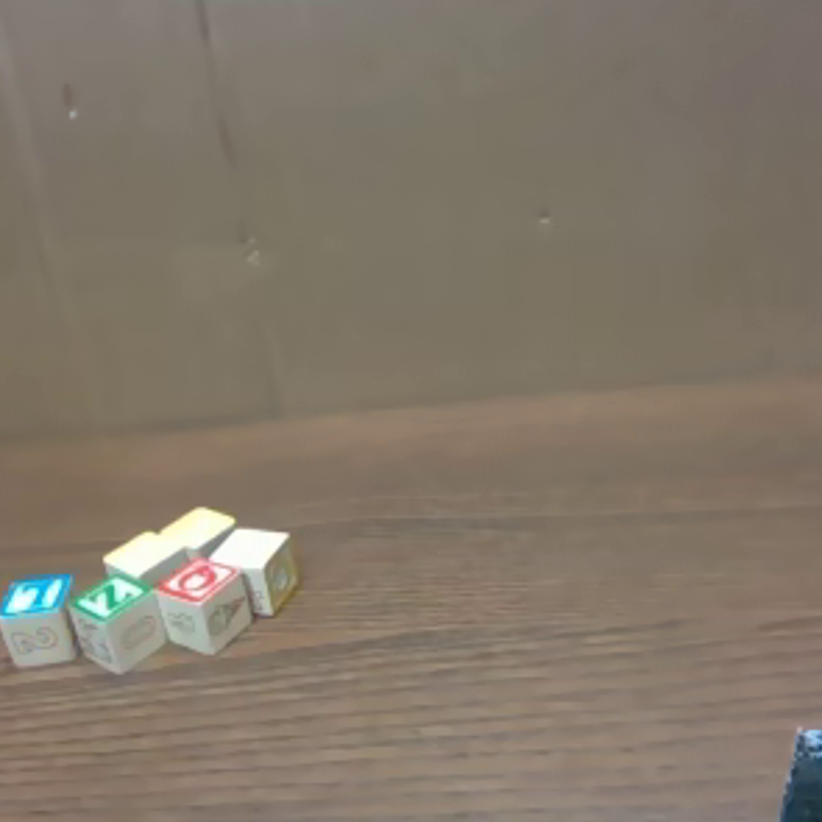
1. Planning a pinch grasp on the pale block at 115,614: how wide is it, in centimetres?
4.1cm
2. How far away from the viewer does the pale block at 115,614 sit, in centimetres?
40.6cm
